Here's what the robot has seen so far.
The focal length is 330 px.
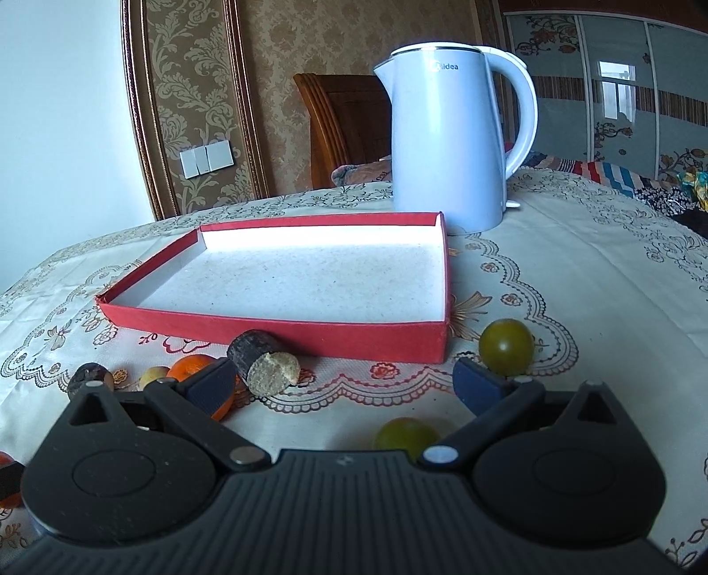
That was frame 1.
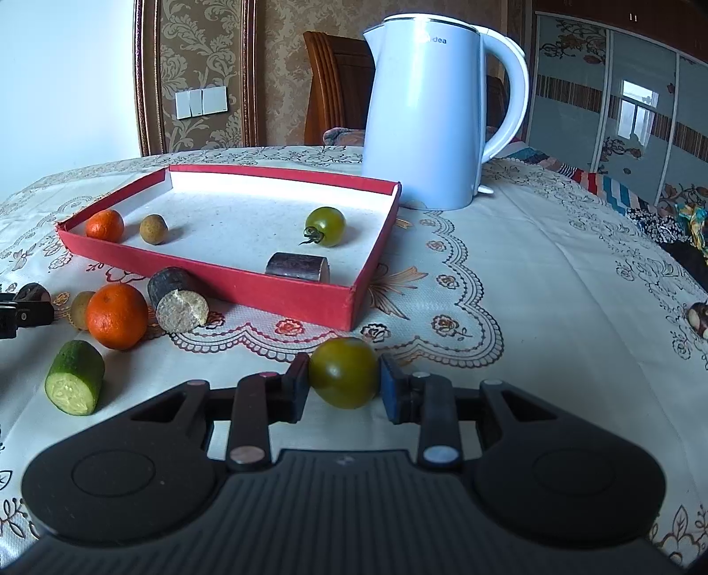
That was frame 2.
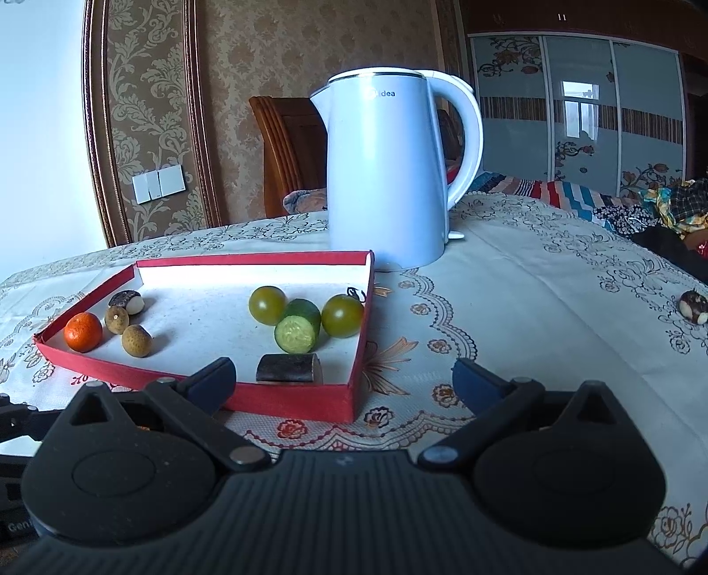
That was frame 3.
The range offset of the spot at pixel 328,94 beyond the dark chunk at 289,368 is 15.6 centimeters.
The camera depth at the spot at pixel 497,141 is 305.8 centimeters.
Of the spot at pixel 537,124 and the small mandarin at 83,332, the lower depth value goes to the small mandarin at 83,332.
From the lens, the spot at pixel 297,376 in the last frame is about 17.8 centimeters away.
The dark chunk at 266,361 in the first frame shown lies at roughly 18.0 centimeters from the camera.
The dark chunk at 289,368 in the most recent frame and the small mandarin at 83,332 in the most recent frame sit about 22.9 centimeters from each other.
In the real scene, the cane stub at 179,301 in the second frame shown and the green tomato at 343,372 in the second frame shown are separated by 11.4 centimeters, point to point.
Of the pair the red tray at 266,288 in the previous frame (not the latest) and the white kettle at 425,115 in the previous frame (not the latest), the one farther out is the white kettle.
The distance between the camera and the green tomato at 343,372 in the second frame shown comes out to 12.4 centimeters.
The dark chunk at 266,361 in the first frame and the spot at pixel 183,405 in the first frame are 10.8 centimeters apart.
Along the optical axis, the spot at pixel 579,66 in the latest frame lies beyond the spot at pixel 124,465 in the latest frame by 204.3 centimeters.
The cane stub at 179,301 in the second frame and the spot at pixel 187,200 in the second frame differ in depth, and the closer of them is the cane stub at 179,301 in the second frame.
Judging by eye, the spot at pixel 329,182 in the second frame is 34.4 centimeters from the camera.
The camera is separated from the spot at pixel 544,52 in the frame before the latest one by 233.0 centimeters.
